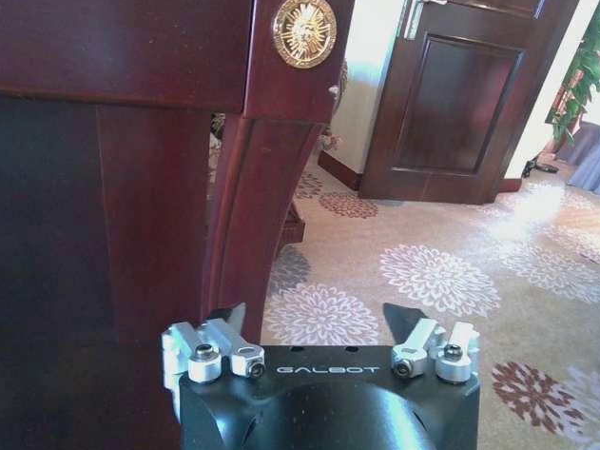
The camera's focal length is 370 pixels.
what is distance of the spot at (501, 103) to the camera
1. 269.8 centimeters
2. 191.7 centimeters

2

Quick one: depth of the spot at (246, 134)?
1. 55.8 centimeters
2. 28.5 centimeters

2

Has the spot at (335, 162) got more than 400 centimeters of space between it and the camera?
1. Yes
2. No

2

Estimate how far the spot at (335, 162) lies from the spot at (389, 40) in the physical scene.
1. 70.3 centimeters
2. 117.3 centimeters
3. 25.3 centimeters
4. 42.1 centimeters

1

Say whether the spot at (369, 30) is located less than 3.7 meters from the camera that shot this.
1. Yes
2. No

1

